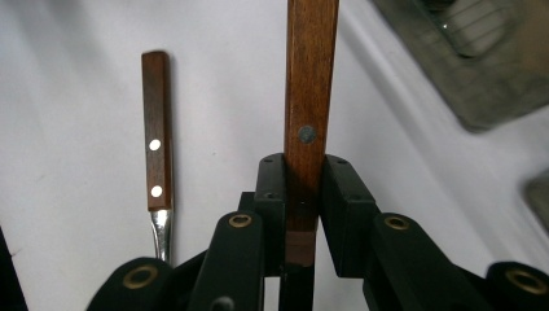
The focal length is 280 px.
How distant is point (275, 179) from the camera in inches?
3.18

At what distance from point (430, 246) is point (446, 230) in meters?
0.112

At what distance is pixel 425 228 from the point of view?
0.152 m

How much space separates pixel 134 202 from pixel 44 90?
9.9 cm

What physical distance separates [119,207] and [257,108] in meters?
0.100

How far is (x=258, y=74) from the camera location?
17.6cm

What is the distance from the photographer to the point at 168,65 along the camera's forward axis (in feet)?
0.579

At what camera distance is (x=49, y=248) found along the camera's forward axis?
0.528 ft

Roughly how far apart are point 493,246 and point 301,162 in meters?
0.132

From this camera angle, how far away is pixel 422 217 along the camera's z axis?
15.3 cm

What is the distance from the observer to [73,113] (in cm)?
17.7

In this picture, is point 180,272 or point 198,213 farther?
point 198,213

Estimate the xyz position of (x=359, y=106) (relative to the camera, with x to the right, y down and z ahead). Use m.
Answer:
(0.051, -0.029, 0.168)

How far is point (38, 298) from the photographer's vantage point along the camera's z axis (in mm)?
155

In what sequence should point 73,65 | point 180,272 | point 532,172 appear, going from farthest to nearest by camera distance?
point 73,65 > point 532,172 > point 180,272

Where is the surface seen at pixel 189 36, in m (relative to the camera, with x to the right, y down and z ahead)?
(-0.055, -0.078, 0.184)

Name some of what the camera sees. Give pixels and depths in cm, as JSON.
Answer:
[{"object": "bins", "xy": [478, 58], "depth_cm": 12.9}, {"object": "wooden handle", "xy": [310, 97], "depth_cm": 8.2}]
